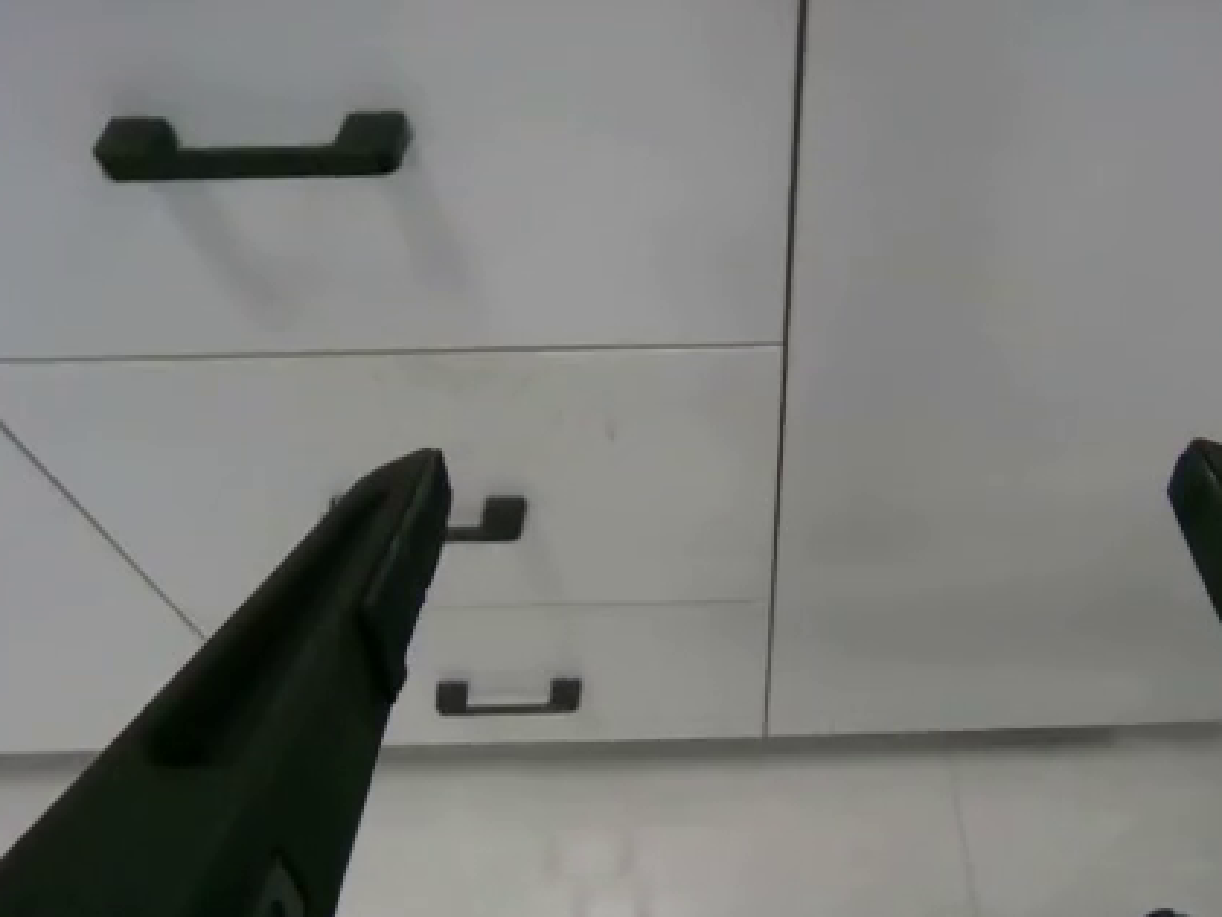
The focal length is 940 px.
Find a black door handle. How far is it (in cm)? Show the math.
Position in the image: (144, 155)
Endpoints: (94, 150), (408, 143)
Apparent size = √((408 − 94)² + (150 − 143)²) = 314 px
True size ≈ 10.5 cm
Depth = focal length × true size ÷ apparent size = 940 × 10.5 ÷ 314 = 31.4 cm
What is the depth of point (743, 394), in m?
0.434
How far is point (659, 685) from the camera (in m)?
0.667
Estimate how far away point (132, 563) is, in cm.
53.9
